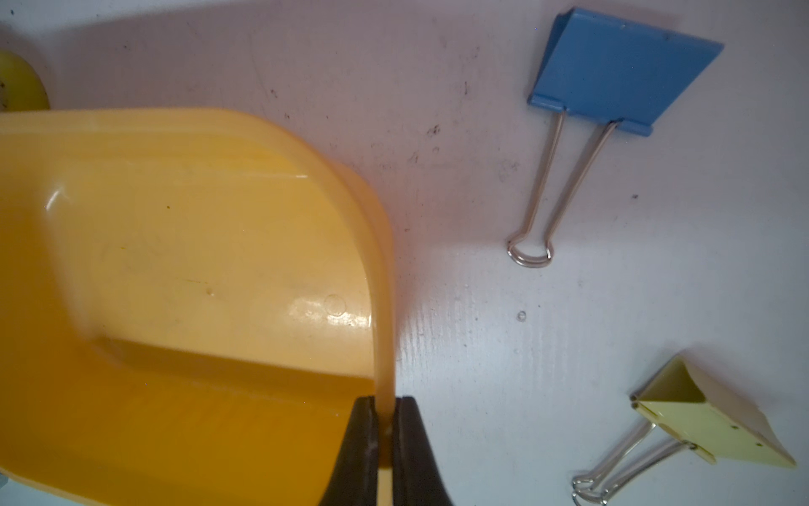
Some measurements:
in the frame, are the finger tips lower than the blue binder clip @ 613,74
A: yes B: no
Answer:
A
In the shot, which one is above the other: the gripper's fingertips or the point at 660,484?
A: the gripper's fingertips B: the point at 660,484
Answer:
A
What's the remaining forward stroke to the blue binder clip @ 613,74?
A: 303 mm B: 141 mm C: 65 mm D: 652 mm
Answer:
C
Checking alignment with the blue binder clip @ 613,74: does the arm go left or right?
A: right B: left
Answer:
A
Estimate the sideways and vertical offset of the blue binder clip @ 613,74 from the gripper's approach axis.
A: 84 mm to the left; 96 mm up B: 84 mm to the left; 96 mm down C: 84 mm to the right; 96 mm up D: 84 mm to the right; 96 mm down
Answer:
C
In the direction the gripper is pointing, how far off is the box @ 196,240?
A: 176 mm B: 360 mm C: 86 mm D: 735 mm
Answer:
C
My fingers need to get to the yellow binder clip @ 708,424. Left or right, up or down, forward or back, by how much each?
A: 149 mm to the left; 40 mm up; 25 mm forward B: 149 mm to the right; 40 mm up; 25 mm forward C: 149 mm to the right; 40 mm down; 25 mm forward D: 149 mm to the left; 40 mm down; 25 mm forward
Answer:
C
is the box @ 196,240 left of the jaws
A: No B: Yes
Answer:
B
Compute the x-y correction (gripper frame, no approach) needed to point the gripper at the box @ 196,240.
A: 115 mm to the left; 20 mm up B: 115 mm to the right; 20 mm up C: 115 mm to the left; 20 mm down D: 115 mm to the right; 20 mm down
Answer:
A
